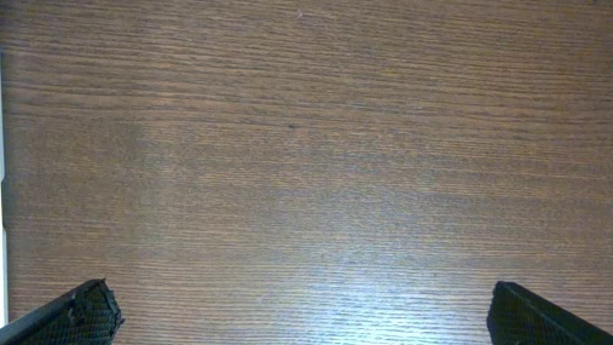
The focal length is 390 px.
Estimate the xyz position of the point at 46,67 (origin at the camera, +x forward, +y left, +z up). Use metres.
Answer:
(0.216, 0.148, 0.060)

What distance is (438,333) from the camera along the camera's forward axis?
10.43 inches

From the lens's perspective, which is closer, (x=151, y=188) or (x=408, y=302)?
(x=151, y=188)

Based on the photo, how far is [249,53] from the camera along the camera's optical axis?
0.23m

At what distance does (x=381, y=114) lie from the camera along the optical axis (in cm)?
24.2

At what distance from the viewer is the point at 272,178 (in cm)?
23.9

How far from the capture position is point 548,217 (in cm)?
26.4

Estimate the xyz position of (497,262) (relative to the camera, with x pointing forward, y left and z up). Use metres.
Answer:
(0.264, -0.127, -0.059)

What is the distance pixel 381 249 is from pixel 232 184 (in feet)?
0.34

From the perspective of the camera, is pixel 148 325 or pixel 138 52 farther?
pixel 148 325

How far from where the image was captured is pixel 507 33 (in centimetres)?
24.5

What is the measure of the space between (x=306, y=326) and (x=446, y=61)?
18.9 centimetres

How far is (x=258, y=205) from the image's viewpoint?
0.789 ft

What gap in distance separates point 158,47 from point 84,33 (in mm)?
42

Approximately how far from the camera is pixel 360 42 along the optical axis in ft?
0.77

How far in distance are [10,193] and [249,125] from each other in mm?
144

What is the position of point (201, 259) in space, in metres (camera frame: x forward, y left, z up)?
(0.241, 0.064, -0.053)

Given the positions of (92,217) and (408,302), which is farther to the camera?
(408,302)

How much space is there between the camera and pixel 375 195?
9.77 inches

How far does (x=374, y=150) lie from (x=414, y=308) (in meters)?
0.11

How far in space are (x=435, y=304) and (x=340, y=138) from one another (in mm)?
127
